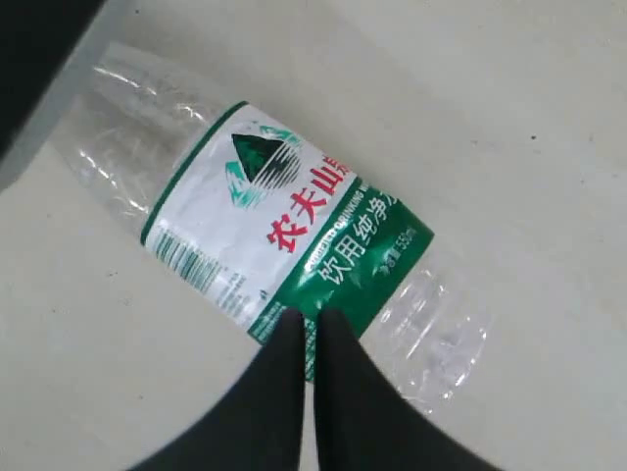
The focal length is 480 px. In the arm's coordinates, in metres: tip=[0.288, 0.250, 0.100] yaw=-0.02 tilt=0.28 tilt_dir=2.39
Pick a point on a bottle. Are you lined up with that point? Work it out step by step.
Bottle: at (260, 218)
Spot straight below the gripper: (338, 282)
Offset right in the picture: about -0.029 m
Offset up in the picture: about 0.020 m
Picture right, in the arm's axes = (cos(yaw), sin(yaw)) = (cos(-0.02), sin(-0.02)) = (1.000, -0.020)
Picture up, in the arm's axes = (-sin(yaw), cos(yaw)) = (0.020, 1.000)
Move = offset right * picture right + offset up * picture up = -0.029 * (1.000, -0.020) + 0.020 * (0.020, 1.000) = (-0.029, 0.021) m
Goal = tip + move = (0.288, 0.250) + (-0.029, 0.021) = (0.259, 0.271) m
Distance to move = sqrt((-0.029)^2 + 0.021^2) = 0.036 m
Lined up (within 0.02 m)? 0.036 >= 0.02, so no
